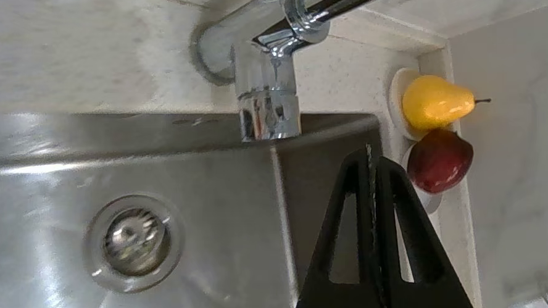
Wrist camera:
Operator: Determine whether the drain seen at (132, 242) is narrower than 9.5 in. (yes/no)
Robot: yes
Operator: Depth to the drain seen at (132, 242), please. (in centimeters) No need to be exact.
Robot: 50 cm
